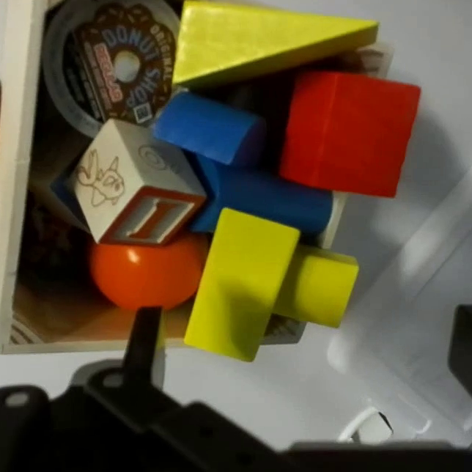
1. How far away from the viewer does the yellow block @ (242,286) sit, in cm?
19.8 cm
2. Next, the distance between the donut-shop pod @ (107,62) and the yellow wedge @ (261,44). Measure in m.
0.049 m
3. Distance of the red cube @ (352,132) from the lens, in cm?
18.2 cm
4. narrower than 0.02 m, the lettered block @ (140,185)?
nope
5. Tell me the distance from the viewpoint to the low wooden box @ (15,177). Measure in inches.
6.4 in
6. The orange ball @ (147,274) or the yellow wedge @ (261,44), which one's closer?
the yellow wedge
